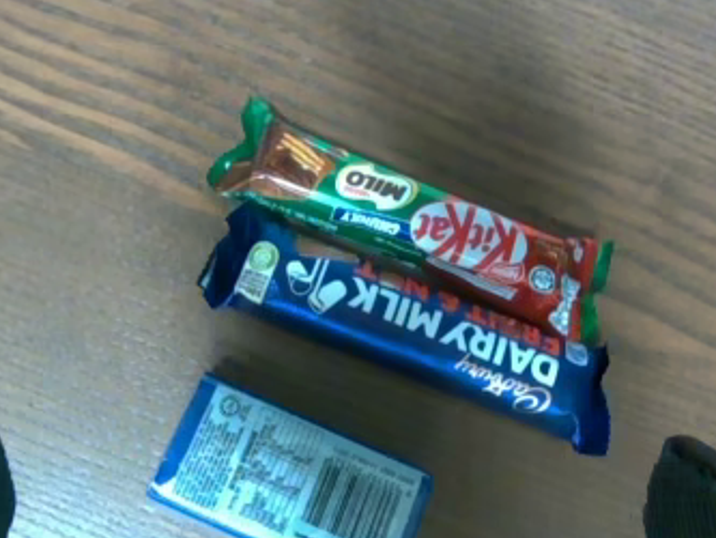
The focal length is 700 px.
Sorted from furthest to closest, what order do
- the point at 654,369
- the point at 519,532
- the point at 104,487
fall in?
the point at 654,369 > the point at 519,532 > the point at 104,487

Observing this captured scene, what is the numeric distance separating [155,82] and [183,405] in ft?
0.381

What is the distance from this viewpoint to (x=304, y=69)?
26.1cm

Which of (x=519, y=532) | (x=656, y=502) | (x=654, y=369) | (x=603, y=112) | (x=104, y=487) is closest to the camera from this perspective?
(x=656, y=502)

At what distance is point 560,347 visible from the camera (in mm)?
238

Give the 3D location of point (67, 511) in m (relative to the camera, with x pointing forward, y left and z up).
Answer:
(0.214, 0.089, -0.074)

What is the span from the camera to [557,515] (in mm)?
241

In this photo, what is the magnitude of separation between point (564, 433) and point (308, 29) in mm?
173

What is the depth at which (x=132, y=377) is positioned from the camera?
22.6 cm

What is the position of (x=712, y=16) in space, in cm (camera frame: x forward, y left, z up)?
(30.2, -15.3, 11.0)

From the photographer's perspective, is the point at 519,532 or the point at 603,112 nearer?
the point at 519,532

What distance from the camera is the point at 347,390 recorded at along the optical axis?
23.7 centimetres

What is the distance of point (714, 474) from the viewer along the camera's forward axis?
0.273ft

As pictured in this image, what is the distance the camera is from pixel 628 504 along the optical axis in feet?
0.809

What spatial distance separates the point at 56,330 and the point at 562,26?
0.227 m

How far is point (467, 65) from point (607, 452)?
0.499ft

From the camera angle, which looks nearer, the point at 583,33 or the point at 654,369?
the point at 654,369

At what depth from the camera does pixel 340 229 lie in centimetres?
23.5

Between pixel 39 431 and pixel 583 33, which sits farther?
pixel 583 33

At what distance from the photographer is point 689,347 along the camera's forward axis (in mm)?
264

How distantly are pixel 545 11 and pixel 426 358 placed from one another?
0.157 meters

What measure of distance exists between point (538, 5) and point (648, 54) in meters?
0.050

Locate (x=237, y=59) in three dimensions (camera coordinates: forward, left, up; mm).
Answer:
(257, 46, 79)
